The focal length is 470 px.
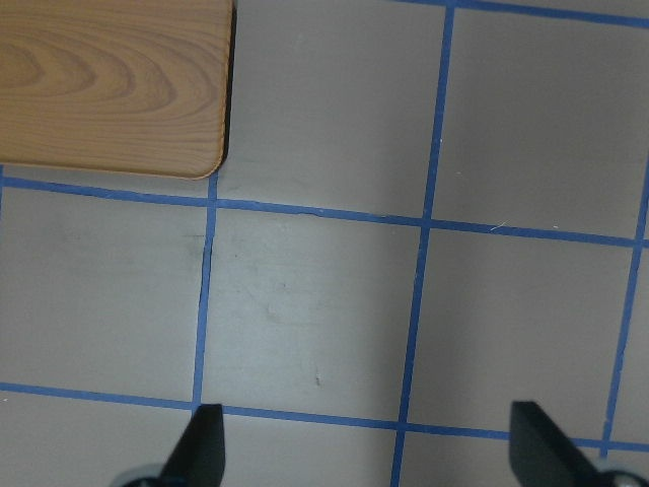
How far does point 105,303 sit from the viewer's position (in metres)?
0.535

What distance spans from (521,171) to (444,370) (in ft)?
0.790

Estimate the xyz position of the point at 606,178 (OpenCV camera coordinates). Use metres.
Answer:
(0.309, -0.072, 0.520)

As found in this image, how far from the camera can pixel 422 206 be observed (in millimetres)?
524

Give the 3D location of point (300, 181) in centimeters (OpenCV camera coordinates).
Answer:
(-3.2, -6.9, 52.2)

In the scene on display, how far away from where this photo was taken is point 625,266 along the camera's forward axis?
20.80 inches

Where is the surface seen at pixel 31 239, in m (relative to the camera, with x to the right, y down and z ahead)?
(-0.336, -0.003, 0.529)

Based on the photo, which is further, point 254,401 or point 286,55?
point 254,401

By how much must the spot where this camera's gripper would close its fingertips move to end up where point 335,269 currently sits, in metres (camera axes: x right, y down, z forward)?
(-0.005, -0.028, 0.370)

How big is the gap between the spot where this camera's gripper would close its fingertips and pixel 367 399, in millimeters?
403

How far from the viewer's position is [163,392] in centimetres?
54.3

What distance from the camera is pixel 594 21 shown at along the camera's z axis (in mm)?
506

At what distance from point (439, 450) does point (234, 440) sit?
9.44 inches

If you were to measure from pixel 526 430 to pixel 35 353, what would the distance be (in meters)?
0.572

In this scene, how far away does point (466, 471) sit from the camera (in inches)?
21.66

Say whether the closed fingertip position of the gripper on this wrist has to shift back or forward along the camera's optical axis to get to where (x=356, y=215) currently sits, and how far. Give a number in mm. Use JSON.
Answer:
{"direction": "forward", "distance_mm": 364}

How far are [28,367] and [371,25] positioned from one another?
1.799 feet

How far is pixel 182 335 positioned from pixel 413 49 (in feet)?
1.346

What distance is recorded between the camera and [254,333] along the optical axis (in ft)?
1.761

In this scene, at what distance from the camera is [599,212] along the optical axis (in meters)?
0.523

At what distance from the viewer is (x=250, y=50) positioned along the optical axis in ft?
1.673

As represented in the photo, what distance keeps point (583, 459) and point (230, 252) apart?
0.453 metres

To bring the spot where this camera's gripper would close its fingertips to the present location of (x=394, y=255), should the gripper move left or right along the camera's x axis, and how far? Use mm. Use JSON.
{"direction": "right", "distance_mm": 62}
